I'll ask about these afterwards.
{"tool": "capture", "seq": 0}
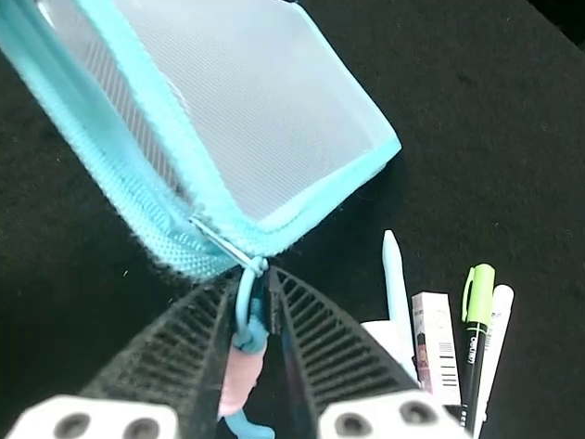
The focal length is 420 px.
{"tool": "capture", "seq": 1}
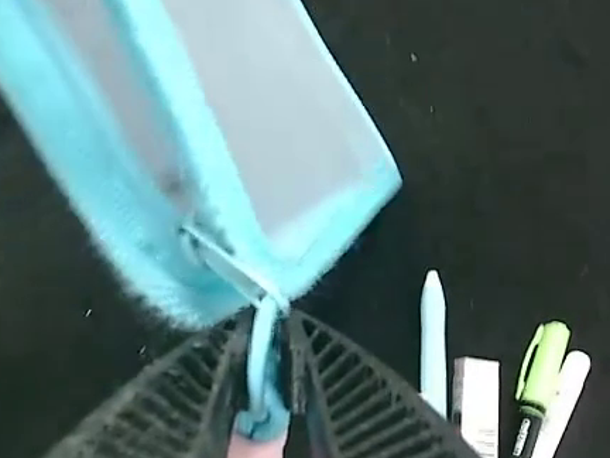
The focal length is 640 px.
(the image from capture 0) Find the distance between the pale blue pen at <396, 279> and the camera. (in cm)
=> Roughly 25.6 cm.
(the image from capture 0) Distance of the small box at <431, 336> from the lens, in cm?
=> Roughly 24.7 cm.
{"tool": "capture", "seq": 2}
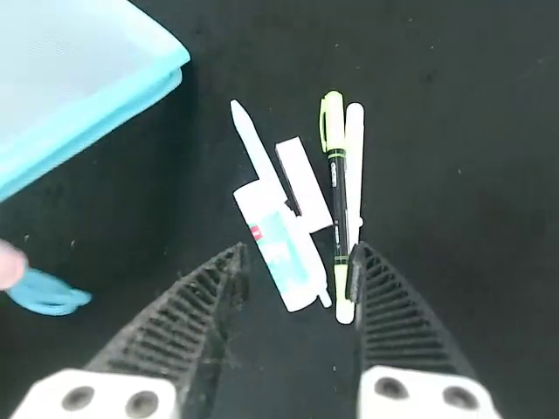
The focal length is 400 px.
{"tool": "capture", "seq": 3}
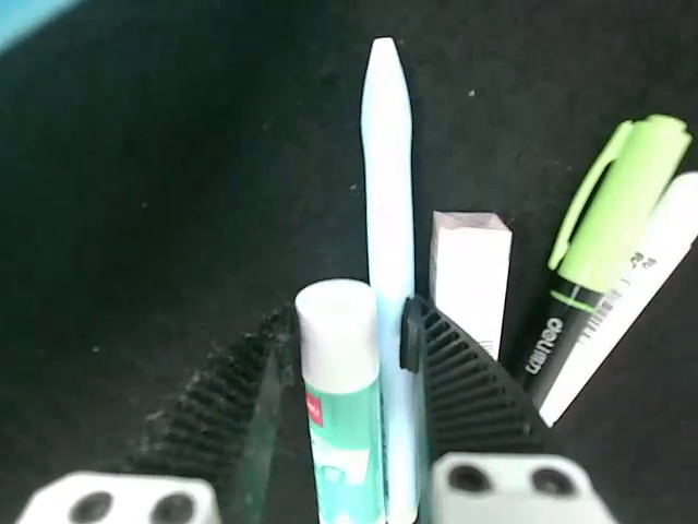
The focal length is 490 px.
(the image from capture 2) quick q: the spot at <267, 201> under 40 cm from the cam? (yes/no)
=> Yes.
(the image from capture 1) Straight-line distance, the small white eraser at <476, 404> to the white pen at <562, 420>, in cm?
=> Roughly 4.4 cm.
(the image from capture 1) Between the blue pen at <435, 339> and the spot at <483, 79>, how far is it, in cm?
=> Roughly 13.9 cm.
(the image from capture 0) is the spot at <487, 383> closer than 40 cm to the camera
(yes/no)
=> Yes.
